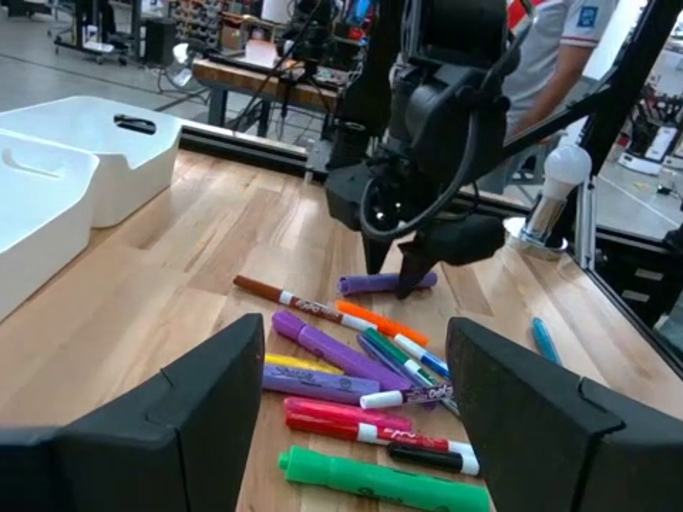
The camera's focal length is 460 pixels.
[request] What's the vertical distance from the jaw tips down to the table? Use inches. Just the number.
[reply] 7
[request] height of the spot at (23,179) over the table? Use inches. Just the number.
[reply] 2
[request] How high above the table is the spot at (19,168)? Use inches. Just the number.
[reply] 2
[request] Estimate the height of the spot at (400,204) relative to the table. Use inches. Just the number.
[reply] 4
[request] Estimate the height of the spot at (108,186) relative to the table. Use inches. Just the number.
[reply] 2
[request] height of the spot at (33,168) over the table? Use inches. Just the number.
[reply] 2
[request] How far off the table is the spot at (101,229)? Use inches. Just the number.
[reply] 0
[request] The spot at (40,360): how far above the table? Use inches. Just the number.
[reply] 0
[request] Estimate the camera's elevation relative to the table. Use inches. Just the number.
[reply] 9
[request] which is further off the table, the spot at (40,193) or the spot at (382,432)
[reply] spot at (40,193)
